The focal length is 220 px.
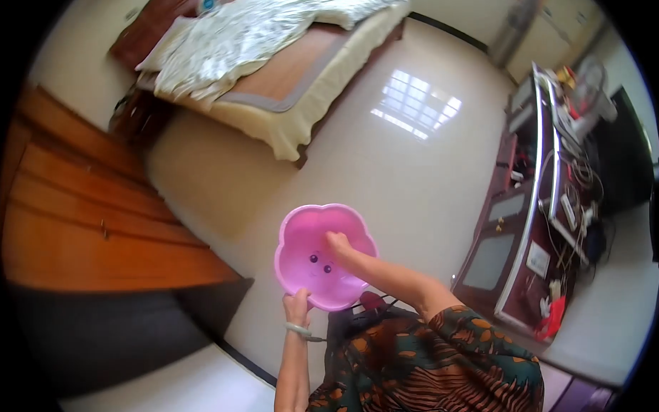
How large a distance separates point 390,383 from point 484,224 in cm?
117.9

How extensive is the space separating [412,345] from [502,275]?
2.445 feet

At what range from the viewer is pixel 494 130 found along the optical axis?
4.605 ft

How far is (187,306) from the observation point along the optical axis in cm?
98.0

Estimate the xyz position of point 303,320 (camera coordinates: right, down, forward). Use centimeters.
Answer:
(-5.8, 24.4, 41.8)

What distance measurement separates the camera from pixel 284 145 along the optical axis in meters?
1.064

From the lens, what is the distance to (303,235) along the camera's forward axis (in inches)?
23.60

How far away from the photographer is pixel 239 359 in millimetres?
1118

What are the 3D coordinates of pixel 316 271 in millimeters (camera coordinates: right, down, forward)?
(-37, 184, 599)

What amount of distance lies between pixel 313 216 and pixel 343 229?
89 mm

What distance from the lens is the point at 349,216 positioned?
1.907 ft

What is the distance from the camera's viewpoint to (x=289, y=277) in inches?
22.12

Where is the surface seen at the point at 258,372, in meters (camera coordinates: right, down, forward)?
(-0.474, 1.079, 1.063)

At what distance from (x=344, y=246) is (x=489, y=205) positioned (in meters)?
1.129

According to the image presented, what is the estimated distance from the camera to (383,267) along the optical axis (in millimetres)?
404

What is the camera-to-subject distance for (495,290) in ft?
2.171

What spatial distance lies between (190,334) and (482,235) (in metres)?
1.783

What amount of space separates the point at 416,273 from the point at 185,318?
1.278m
